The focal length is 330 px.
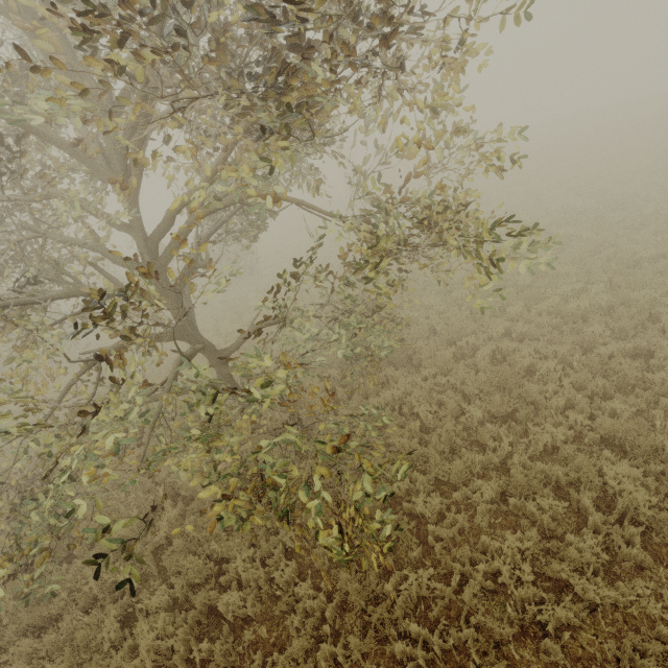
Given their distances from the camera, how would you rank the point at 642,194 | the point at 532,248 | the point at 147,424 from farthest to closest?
the point at 642,194
the point at 532,248
the point at 147,424

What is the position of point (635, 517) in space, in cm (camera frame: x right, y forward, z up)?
(472, 524, -287)

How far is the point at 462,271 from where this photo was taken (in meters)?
13.0

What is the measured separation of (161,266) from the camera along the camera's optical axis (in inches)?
243

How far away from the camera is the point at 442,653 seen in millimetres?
4652

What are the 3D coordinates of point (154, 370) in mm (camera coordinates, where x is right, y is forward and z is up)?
(-7223, 13477, -1453)

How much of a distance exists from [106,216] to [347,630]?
7.98 meters

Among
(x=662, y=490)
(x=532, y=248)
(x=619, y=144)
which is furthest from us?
(x=619, y=144)

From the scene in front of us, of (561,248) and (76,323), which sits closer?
(76,323)

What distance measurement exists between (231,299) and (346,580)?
45.5 ft

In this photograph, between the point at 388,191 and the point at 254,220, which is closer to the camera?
the point at 388,191

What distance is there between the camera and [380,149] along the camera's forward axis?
5535mm

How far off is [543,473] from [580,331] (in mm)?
4711

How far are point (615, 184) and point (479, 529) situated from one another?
19.7m

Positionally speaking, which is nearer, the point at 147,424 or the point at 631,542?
the point at 147,424

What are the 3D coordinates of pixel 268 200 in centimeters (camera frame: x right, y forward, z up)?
(-73, 374, 149)

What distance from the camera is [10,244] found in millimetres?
6141

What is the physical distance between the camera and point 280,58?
3.23 m

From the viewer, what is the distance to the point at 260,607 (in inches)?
224

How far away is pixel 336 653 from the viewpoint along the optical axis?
4883 mm

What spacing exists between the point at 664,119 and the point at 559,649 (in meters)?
33.8
